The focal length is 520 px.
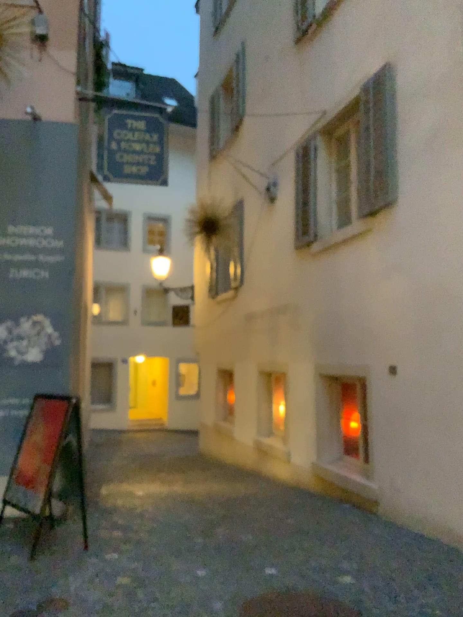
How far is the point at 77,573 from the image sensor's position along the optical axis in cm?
338

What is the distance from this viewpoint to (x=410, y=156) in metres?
4.72

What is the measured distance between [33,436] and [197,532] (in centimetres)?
157

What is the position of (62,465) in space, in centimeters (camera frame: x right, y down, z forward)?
(-131, 128, 407)

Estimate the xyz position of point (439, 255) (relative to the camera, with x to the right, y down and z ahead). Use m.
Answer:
(1.69, -0.37, 4.21)

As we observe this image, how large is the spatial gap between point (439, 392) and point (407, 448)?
66 cm

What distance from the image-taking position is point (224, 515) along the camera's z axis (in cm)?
488

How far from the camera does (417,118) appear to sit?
4602mm

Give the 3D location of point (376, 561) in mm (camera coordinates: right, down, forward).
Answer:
(1039, 1854, 3713)

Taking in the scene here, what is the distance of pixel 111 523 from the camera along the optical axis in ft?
14.7

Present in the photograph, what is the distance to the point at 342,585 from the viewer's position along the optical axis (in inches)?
132

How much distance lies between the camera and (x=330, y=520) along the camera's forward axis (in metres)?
4.78

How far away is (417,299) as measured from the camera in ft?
14.7

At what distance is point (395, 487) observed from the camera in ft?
15.4

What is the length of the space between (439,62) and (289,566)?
410cm
